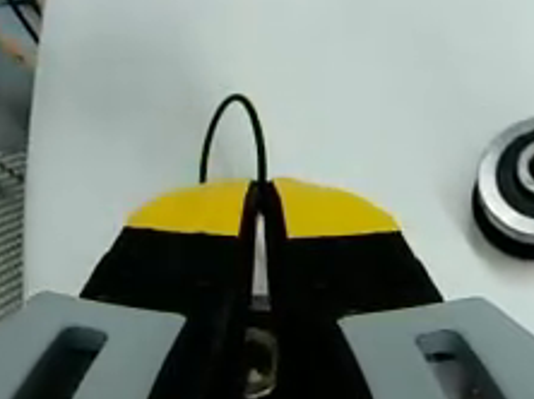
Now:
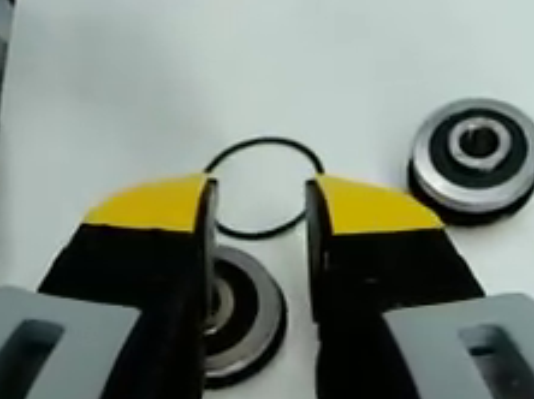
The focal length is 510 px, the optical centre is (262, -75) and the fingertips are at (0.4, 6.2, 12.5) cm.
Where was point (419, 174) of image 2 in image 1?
[486, 204]
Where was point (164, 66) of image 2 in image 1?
[193, 83]
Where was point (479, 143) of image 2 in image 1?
out of view
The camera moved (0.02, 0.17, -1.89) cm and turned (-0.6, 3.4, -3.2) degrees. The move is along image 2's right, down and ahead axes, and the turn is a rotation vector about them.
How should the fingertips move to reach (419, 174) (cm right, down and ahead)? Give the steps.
Same point in image 1: (486, 204)
Lens distortion: too large to triangulate
Depth by eye: about 13.1 cm
Right of the camera: about 4.6 cm
Down from the camera: about 7.3 cm
From the fingertips = (right, down, depth) - fingertips = (4.6, 7.3, 13.1) - (0.4, 6.2, 12.5) = (4.2, 1.1, 0.6) cm
Is that point where the fingertips would close? maybe
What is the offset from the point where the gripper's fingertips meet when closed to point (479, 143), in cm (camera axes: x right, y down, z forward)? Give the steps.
Same point in image 1: out of view, so can't triangulate
Depth by eye: about 13.3 cm
Right of the camera: about 6.5 cm
Down from the camera: about 6.5 cm
From the fingertips = (right, down, depth) - fingertips = (6.5, 6.5, 13.3) - (0.4, 6.2, 12.5) = (6.1, 0.3, 0.8) cm
Is that point where the fingertips would close? no
